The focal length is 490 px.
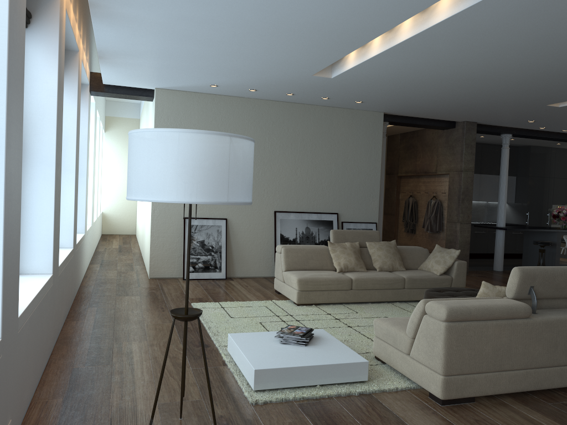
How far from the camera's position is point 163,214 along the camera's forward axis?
7.79 meters

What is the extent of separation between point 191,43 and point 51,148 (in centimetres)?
199

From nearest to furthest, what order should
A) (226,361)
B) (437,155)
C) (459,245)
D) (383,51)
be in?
(226,361)
(383,51)
(459,245)
(437,155)

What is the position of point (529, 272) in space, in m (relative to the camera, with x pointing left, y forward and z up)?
(-1.90, 3.79, -0.46)

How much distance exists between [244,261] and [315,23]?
4.64 meters

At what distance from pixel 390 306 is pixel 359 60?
314cm

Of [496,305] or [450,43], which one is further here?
[450,43]

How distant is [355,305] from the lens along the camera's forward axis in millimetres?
6427

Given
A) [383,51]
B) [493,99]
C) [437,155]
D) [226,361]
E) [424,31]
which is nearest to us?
[226,361]

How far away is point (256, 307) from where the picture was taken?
6.05 m

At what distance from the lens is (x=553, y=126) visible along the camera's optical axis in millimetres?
9663

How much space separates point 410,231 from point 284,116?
14.9ft

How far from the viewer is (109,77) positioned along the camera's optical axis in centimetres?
705

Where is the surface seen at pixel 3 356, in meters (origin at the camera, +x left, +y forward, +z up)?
(1.36, 2.38, -0.70)

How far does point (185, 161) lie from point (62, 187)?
395 centimetres

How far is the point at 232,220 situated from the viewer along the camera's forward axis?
814cm

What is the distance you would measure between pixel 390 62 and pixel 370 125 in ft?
10.5

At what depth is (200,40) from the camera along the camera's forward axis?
5.15 meters

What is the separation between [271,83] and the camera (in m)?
6.98

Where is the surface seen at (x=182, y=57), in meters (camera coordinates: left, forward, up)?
(1.20, 5.85, 1.84)

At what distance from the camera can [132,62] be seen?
20.3 feet

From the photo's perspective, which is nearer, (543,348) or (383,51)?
(543,348)

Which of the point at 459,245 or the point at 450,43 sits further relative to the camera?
the point at 459,245
